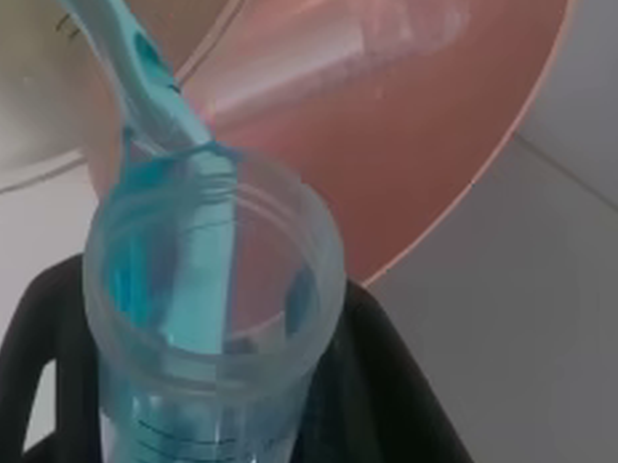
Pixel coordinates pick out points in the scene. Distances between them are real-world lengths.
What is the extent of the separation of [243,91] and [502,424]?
391 millimetres

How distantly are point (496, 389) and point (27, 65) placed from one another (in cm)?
41.9

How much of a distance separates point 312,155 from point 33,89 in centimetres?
10.6

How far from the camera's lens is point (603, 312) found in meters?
0.474

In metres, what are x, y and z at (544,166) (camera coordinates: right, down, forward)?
(0.110, -0.030, 0.456)

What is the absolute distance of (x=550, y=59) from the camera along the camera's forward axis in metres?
0.289

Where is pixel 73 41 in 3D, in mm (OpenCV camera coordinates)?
(-69, -56, 251)

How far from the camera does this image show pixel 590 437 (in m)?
0.526

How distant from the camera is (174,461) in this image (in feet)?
0.364

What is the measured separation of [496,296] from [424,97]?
25.5 cm

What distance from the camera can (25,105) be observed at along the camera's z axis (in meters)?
0.253

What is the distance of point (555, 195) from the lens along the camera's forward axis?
45.9 centimetres

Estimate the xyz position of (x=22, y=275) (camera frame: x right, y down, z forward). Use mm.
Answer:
(-102, 15, 297)

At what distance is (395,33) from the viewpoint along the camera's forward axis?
0.296m

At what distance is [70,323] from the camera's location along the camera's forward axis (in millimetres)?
108

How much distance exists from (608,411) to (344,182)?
266mm

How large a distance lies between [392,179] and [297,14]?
69 mm

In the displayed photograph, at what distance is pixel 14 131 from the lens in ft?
0.840
